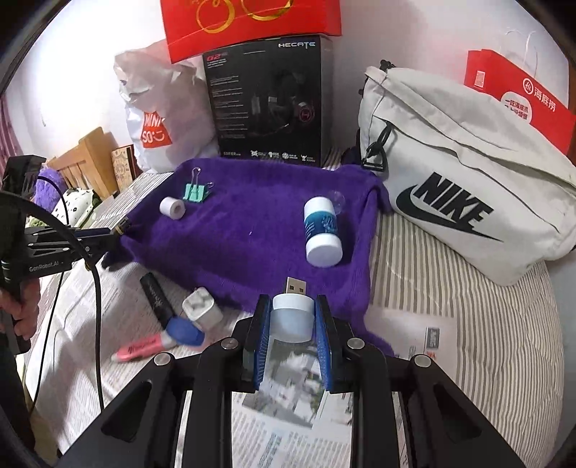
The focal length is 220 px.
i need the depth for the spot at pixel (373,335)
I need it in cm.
15.0 centimetres
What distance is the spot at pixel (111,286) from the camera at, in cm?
22.5 centimetres
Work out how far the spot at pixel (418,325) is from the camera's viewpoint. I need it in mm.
173 millimetres
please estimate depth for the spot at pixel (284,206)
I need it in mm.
298 millimetres
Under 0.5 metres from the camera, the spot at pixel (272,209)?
Yes
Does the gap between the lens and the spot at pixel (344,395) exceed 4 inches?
Yes
